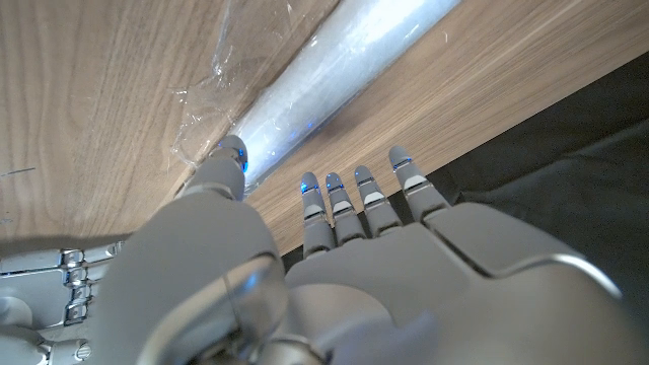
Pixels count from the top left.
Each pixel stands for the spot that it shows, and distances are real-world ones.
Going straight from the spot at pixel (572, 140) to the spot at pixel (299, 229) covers 43.4 cm.
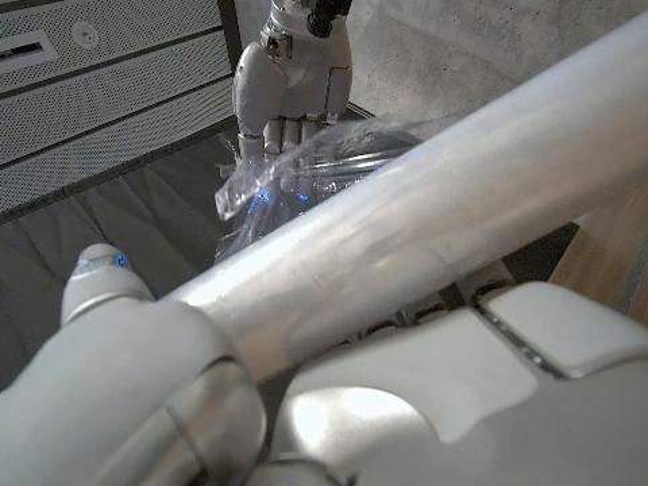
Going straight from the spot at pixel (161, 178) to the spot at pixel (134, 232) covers 13.8 cm.
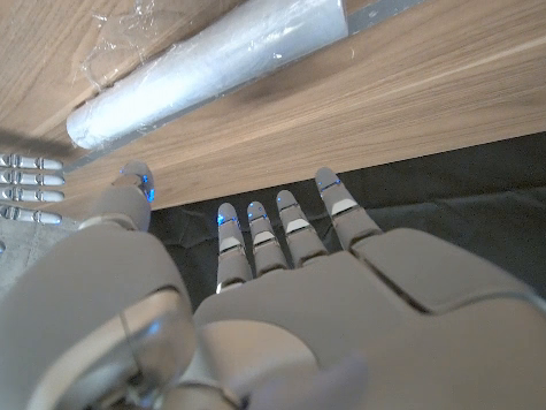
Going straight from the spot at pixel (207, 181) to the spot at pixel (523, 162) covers 45.7 cm.
